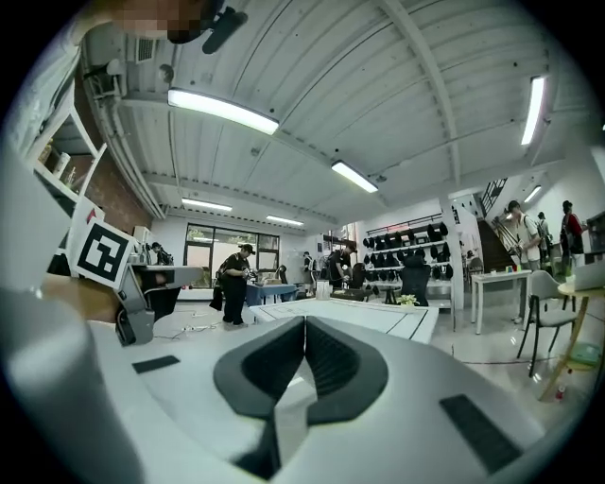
is pixel (181, 195) closer than 7 meters to the camera Answer: yes
Checking: how far is pixel (283, 121) from my camera right now? Roughly is fine. Answer: 1.5 meters
Please give distance of pixel (181, 195) from pixel (221, 220). Roughly is fine. Answer: 1.7 meters
